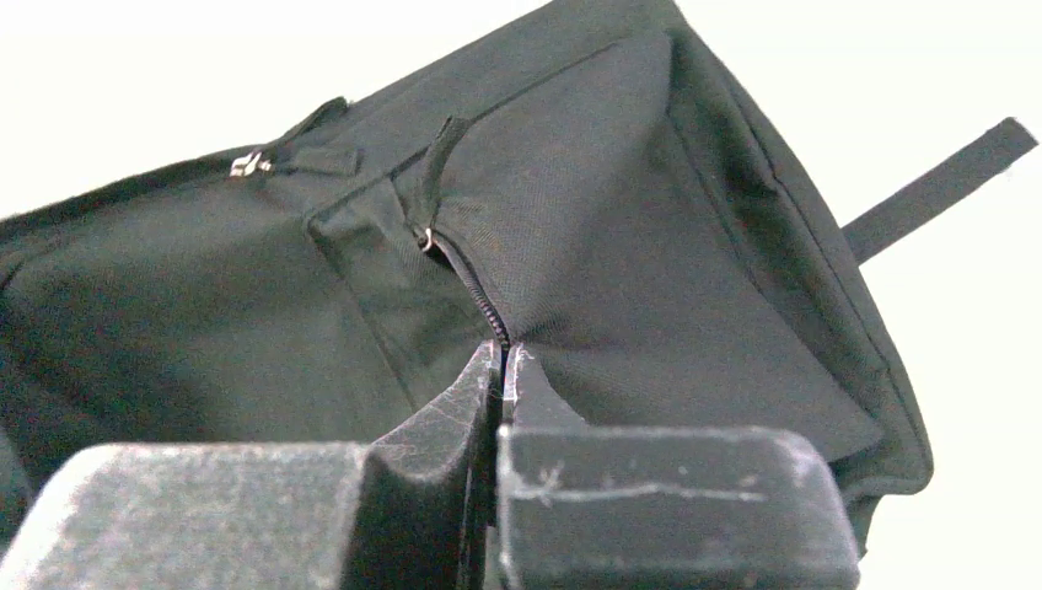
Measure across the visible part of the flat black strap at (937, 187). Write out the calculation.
True span ≈ 2.6 cm
Endpoints: (927, 172), (950, 206)
Span in pixels = √((950 - 927)² + (206 - 172)²) = 41 px
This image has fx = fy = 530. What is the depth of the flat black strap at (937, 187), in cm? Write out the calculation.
Distance = focal length · true span / span in pixels = 530 · 2.6 / 41 = 33.6 cm
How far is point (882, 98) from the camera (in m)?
0.347
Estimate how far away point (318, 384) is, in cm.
29.8
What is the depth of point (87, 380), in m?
0.285
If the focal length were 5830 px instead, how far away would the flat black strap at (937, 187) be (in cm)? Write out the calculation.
Distance = focal length · true span / span in pixels = 5830 · 2.6 / 41 = 369.7 cm
